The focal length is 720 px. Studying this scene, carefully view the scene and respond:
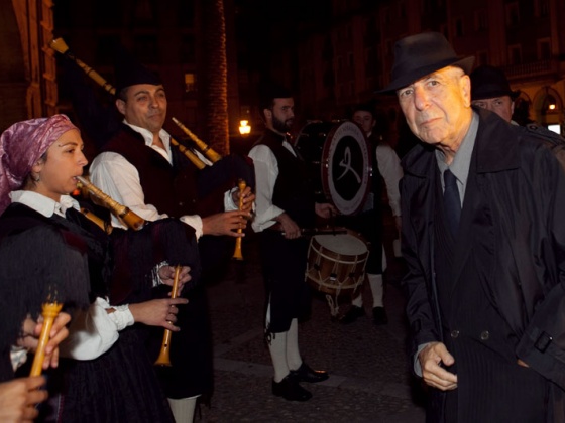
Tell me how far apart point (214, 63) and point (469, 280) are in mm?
14093

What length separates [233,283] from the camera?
10.7m

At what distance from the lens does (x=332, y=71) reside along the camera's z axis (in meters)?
68.6

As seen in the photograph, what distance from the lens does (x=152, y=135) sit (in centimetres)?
459

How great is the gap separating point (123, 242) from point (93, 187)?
0.32 metres

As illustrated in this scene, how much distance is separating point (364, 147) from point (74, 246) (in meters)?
5.40

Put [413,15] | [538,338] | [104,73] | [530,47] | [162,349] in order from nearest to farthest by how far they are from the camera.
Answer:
[538,338] < [162,349] < [530,47] < [413,15] < [104,73]

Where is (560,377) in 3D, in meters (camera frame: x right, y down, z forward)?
(0.97, 0.58, 2.51)

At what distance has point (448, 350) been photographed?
2.87 metres

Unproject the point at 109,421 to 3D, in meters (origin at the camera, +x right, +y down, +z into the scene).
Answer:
(-0.76, 0.92, 3.19)

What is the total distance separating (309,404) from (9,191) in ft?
10.5

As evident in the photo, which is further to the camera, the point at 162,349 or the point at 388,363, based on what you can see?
the point at 388,363

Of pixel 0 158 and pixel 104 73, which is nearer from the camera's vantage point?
pixel 0 158

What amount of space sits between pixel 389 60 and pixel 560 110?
18.5m

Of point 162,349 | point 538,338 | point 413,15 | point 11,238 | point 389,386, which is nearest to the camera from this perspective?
point 11,238

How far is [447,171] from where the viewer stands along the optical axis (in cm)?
292

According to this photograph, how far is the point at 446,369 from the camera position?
286 centimetres

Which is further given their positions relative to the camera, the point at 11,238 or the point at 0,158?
the point at 0,158

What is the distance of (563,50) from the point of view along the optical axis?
132 ft

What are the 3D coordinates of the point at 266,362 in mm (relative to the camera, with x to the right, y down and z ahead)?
(-144, 1394, 6694)

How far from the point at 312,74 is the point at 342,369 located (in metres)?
67.9

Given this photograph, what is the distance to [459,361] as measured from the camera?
9.02ft

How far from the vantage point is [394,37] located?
55.4 m
